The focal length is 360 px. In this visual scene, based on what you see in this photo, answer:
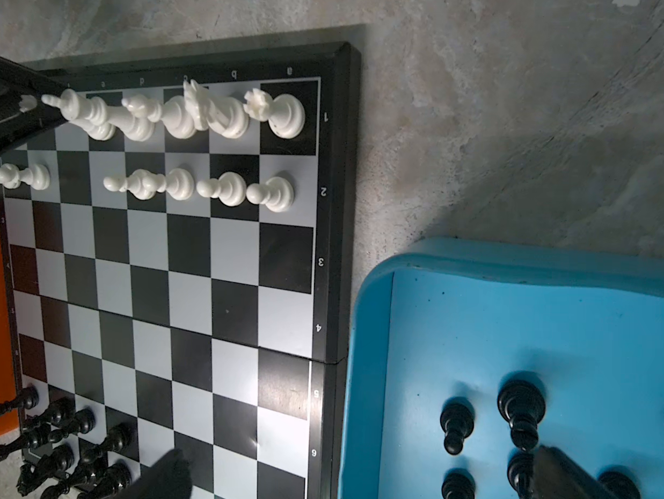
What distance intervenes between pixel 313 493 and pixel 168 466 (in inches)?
5.37

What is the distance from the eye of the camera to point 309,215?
0.587 ft

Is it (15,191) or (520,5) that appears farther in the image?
(15,191)

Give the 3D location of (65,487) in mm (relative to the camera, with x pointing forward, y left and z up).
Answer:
(254, 178, -150)

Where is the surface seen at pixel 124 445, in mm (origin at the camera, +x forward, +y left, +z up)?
(252, 138, -124)

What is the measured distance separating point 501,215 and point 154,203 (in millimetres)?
189

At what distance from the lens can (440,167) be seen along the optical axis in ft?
0.544

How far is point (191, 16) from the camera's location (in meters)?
0.217

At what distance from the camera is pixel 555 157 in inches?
5.73

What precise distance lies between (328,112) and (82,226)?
18.5cm

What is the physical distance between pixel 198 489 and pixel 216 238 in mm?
151

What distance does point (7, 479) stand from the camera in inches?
14.34

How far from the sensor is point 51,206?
10.30 inches

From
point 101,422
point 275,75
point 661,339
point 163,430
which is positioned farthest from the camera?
point 101,422

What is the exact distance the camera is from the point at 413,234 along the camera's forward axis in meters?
0.174

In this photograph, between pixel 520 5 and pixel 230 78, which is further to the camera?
pixel 230 78

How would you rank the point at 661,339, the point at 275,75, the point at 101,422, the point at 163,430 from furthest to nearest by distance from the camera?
the point at 101,422 > the point at 163,430 > the point at 275,75 > the point at 661,339

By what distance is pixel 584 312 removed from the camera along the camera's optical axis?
0.470ft

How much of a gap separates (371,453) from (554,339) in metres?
0.097

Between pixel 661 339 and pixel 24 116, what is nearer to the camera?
pixel 661 339

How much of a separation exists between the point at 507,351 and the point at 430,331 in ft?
0.115

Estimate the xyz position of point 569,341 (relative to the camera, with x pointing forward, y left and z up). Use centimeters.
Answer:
(14.6, -10.2, -3.7)

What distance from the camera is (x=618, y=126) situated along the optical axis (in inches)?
5.33
